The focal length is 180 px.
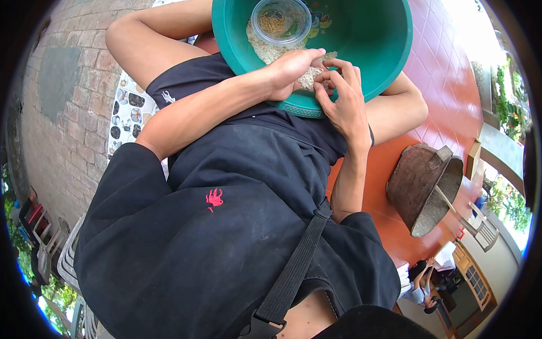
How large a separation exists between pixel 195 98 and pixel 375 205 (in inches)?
28.86

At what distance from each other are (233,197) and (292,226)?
9.4 cm

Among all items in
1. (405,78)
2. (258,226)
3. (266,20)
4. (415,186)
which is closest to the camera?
(258,226)

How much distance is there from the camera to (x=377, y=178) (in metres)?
0.566

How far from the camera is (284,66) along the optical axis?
21.0cm

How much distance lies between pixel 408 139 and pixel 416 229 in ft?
1.222

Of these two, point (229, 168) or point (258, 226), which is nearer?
point (258, 226)

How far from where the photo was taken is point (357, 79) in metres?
0.244

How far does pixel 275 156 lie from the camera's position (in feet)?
0.833

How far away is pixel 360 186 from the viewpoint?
33.8 centimetres

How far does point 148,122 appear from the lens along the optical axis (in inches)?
8.96

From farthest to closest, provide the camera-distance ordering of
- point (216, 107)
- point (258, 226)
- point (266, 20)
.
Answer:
point (266, 20)
point (216, 107)
point (258, 226)

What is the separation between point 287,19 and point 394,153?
0.546 metres

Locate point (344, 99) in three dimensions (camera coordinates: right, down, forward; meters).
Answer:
(0.116, -0.109, 0.241)

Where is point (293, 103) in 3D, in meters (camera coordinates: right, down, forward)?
(0.040, -0.115, 0.290)

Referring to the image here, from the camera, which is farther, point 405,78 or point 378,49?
point 405,78

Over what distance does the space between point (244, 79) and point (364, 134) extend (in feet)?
0.693

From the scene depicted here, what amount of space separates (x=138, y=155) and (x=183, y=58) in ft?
0.643

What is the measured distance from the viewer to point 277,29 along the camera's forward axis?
0.281 metres

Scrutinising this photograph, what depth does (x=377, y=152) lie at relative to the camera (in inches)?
20.51

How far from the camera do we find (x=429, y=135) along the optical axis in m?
0.521

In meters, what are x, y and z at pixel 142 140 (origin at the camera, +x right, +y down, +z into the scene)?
(-0.212, -0.048, 0.227)
